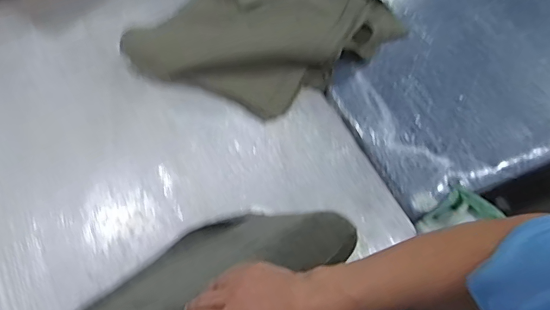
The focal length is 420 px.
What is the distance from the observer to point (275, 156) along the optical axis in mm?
1021

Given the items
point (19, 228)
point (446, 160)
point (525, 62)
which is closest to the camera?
point (19, 228)

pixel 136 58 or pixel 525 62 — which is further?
pixel 525 62

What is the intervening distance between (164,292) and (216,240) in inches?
6.49

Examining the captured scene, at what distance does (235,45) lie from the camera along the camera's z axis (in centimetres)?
112.8

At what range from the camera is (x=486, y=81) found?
121.8 cm

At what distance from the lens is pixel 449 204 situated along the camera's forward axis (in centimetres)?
100.6

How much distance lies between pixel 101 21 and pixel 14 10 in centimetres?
35.0

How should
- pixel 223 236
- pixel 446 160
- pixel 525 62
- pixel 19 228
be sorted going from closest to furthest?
pixel 223 236
pixel 19 228
pixel 446 160
pixel 525 62

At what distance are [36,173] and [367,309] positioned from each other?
0.814 m

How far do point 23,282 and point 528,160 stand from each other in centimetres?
117.5

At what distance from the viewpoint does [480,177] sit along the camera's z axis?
1050 mm

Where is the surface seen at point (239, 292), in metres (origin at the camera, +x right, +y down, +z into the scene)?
(-0.039, 0.148, 0.456)

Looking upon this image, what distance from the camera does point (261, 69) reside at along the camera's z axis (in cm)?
112.3

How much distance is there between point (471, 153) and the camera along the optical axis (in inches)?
42.02

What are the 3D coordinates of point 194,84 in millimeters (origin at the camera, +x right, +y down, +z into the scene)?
(-214, -186, 1100)

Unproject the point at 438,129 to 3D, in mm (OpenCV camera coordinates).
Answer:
(412, -65, 1099)

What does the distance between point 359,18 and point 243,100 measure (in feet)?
1.321

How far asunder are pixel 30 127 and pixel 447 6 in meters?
1.293

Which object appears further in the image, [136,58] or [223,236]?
[136,58]

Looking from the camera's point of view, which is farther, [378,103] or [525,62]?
[525,62]

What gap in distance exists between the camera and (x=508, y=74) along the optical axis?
4.081 ft

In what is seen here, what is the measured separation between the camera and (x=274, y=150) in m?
1.027
